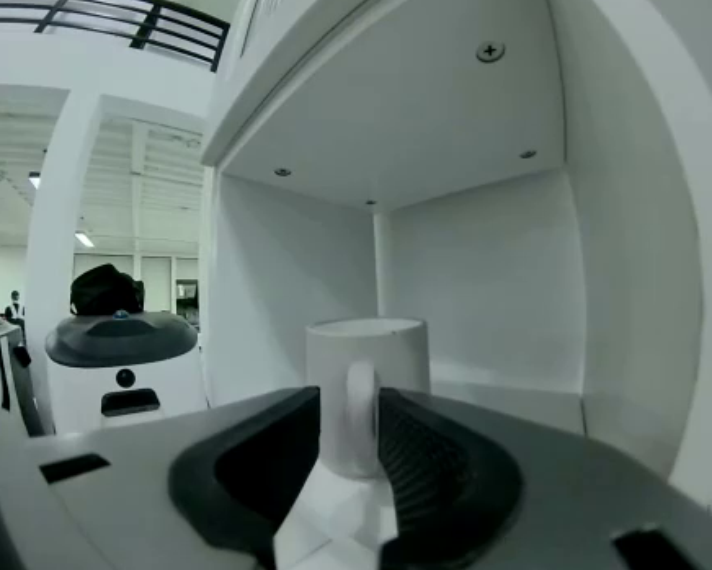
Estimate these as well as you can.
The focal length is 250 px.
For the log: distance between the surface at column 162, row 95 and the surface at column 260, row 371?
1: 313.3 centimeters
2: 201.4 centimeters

2

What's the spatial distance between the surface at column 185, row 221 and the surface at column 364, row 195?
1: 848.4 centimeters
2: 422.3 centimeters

2

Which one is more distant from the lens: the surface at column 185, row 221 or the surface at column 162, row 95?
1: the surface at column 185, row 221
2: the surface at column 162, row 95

1

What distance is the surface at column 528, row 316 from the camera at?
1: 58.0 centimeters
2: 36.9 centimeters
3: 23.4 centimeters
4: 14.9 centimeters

3

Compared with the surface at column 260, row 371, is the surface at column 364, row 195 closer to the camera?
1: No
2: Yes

1

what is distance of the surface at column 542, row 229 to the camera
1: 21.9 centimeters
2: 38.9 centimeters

1

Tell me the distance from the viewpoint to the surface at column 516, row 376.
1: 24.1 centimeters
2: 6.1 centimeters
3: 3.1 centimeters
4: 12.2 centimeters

1

